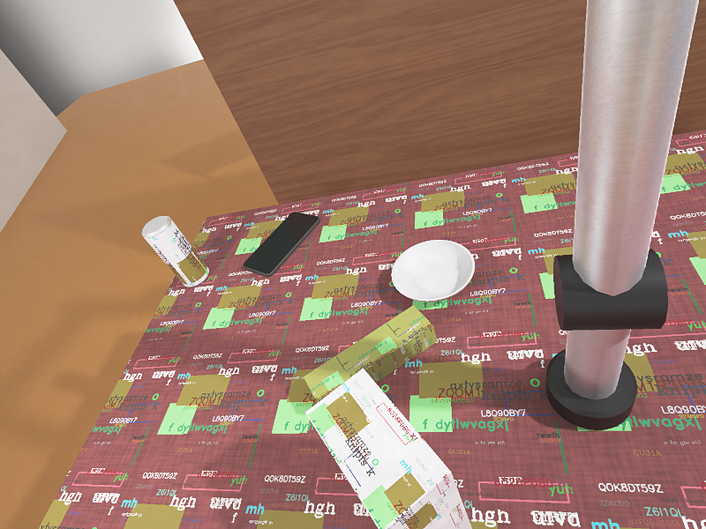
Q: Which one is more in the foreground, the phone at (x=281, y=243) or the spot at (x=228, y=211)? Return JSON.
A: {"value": "phone at (x=281, y=243)"}
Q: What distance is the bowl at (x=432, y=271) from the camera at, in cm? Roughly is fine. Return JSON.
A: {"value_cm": 64}
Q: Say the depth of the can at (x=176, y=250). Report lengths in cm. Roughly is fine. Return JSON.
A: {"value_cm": 74}
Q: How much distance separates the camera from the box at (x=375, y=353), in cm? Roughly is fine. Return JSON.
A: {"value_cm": 53}
